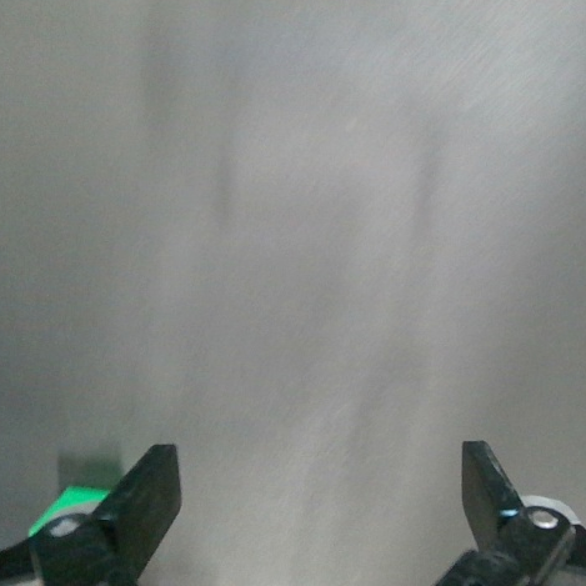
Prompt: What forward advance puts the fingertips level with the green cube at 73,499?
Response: 10.0 cm

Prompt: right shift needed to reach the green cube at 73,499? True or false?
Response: false

